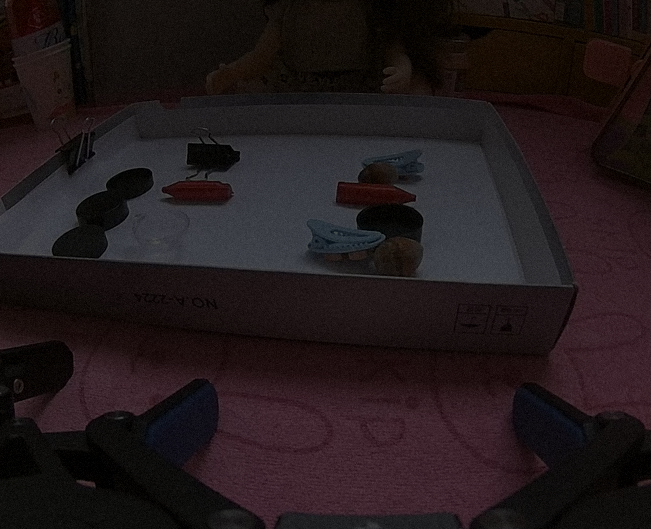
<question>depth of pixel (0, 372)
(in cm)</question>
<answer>11.2 cm.</answer>
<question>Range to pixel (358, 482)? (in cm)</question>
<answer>13.3 cm.</answer>
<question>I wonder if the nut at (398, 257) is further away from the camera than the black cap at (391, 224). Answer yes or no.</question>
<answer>No.</answer>
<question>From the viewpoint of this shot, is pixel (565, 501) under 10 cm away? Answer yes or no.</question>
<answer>Yes.</answer>
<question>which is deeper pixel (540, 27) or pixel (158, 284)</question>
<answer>Pixel (540, 27).</answer>
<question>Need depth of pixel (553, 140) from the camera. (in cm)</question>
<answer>35.9 cm.</answer>
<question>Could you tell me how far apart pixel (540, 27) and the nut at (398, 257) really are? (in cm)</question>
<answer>36.8 cm.</answer>
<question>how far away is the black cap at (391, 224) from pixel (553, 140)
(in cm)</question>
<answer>22.4 cm.</answer>
